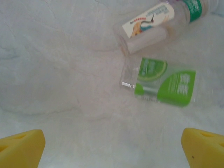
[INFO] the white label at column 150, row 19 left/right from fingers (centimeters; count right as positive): 6
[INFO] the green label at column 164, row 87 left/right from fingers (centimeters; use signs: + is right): 7
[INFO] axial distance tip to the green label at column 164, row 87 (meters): 0.09
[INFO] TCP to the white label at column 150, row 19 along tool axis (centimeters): 16
